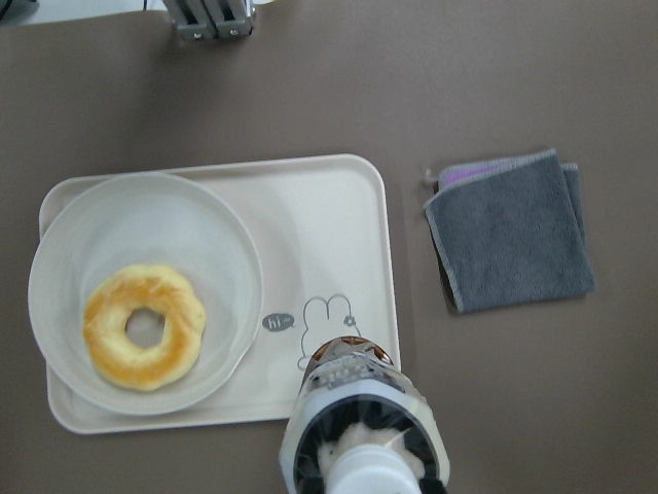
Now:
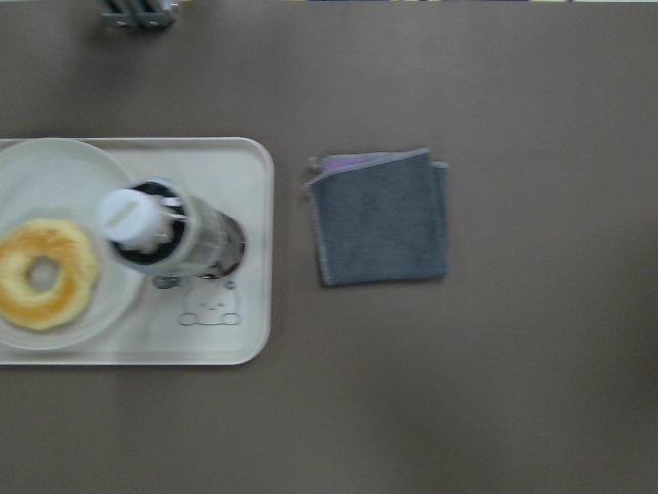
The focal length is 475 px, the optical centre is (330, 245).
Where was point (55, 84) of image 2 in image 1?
[128, 112]
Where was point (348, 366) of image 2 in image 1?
[487, 399]
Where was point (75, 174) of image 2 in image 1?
[165, 212]
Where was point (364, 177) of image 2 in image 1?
[489, 188]
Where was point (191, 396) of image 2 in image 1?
hidden
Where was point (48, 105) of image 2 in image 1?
[124, 136]
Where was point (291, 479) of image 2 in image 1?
out of view
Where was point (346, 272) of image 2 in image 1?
[478, 295]
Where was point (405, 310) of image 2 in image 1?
[546, 332]
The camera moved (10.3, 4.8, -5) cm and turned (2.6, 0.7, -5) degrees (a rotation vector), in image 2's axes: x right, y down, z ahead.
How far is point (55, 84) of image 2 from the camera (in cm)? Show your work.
In image 1: (128, 112)
Lens distortion: small
Without the rotation = (128, 112) rotated by (-2.6, -0.7, 5) degrees = (135, 117)
Parallax in x = 135 - 55 = 80 px
Pixels from centre = 135 - 330 = -195 px
Depth = (focal length * move right - pixels from centre * move ahead) / parallax = (475 * 10.3 - (-195) * (-5)) / 80 = (4892.5 - 975) / 80 = 3917.5 / 80 = 49.0 cm
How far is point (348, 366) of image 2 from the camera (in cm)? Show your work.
In image 1: (487, 399)
Lens distortion: small
Without the rotation = (487, 399) rotated by (-2.6, -0.7, 5) degrees = (468, 436)
Parallax in x = 468 - 348 = 120 px
Pixels from centre = 468 - 330 = 138 px
Depth = (focal length * move right - pixels from centre * move ahead) / parallax = (475 * 10.3 - 138 * (-5)) / 120 = (4892.5 - (-690)) / 120 = 5582.5 / 120 = 46.5 cm
